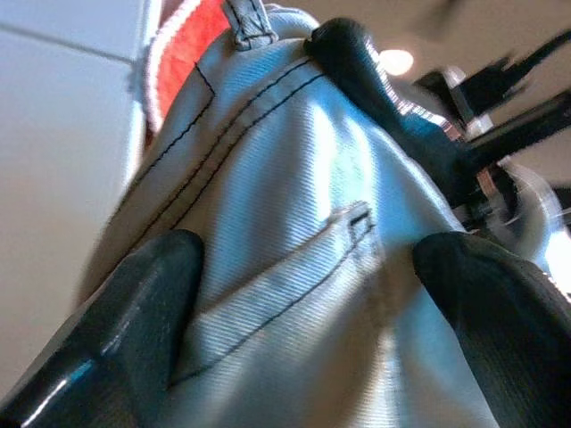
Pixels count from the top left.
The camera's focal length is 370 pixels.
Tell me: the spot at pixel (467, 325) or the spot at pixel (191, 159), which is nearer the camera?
the spot at pixel (467, 325)
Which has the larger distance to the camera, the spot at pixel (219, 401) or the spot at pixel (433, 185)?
the spot at pixel (433, 185)
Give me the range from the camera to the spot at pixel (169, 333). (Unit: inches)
~3.0in
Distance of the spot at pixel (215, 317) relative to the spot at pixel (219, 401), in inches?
~0.7in
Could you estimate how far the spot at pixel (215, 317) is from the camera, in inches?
~3.1in
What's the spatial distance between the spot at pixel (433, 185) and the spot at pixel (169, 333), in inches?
~3.2in
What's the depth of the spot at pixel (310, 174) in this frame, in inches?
~3.6in
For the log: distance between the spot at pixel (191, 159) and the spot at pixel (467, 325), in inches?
~3.2in
